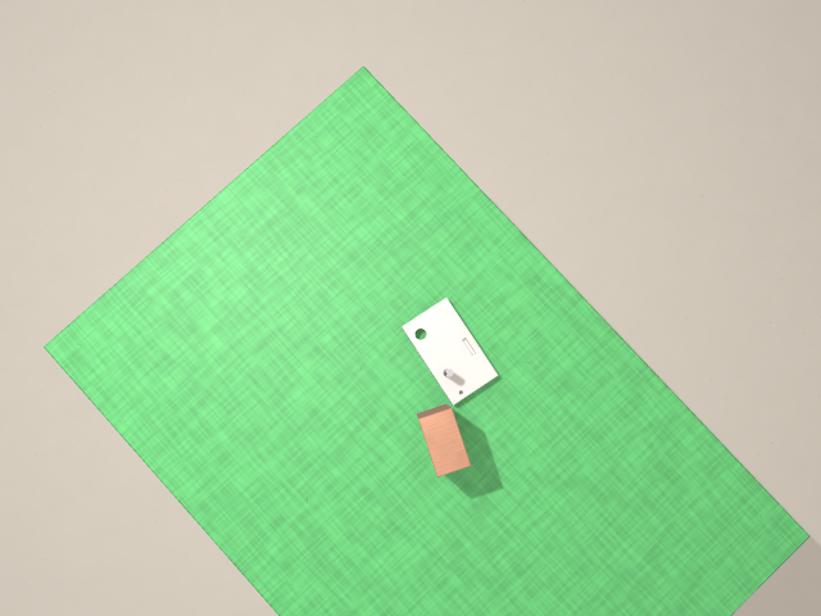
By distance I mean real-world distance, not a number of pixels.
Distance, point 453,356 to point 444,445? 0.127 m
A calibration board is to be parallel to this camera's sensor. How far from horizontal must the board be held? 6 degrees
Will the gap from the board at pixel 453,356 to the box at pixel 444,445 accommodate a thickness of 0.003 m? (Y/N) Y
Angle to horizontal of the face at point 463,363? 0 degrees
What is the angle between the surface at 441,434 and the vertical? 90 degrees
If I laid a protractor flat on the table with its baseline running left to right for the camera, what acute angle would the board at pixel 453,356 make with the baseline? 57 degrees
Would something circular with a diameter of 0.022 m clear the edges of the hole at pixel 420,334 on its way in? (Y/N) N
